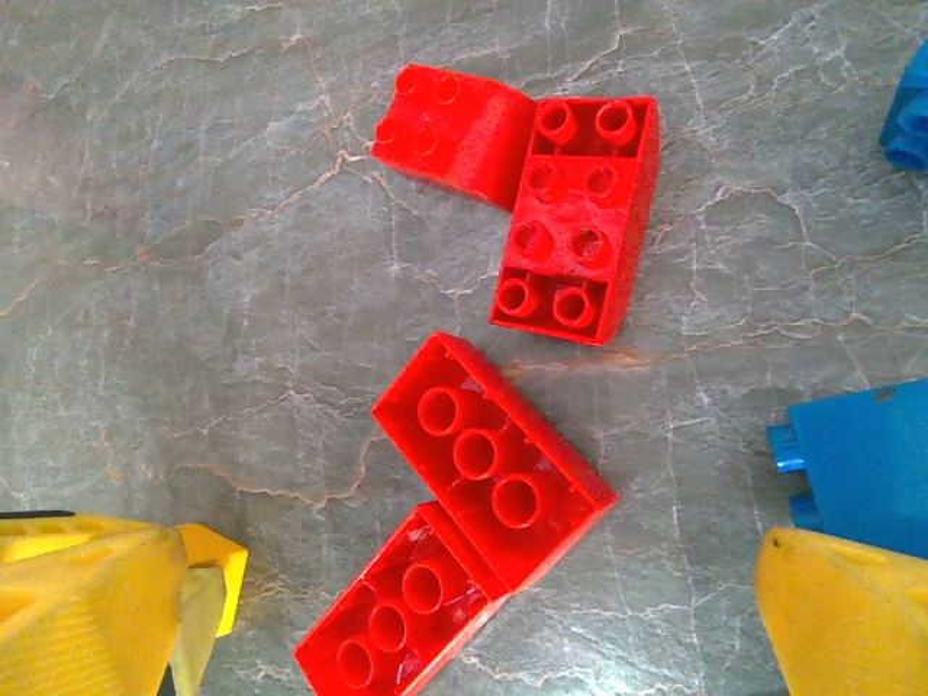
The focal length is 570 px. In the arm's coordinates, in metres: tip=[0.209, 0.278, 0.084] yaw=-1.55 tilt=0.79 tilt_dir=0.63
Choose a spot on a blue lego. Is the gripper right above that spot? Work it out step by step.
Blue lego: pixel (859, 445)
Going straight down, the gripper lands at: (574, 520)
Offset right in the image ≈ 0.058 m
Offset up in the image ≈ 0.017 m
Image right, in the arm's axes = (cos(yaw), sin(yaw)) = (cos(-1.55), sin(-1.55)) = (0.021, -1.000)
Image up, in the arm's axes = (-sin(yaw), cos(yaw)) = (1.000, 0.021)
Move = offset right × image right + offset up × image up = 0.058 × (0.021, -1.000) + 0.017 × (1.000, 0.021) = (0.018, -0.058) m
Goal = tip + move = (0.209, 0.278) + (0.018, -0.058) = (0.227, 0.220) m
Distance to move = √(0.018² + (-0.058)²) = 0.061 m
Lined up (within 0.02 m)? 0.061 ≥ 0.02, so no
